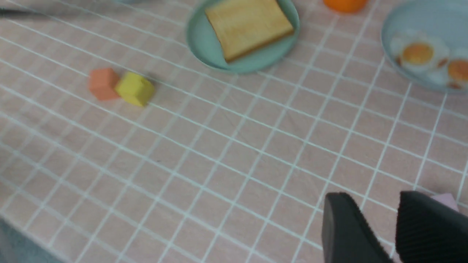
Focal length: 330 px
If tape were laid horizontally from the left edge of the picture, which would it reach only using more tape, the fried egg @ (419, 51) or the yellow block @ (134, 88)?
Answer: The fried egg.
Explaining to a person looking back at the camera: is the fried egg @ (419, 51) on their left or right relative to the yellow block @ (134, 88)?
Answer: Left.
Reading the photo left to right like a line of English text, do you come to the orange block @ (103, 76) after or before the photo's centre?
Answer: Before.
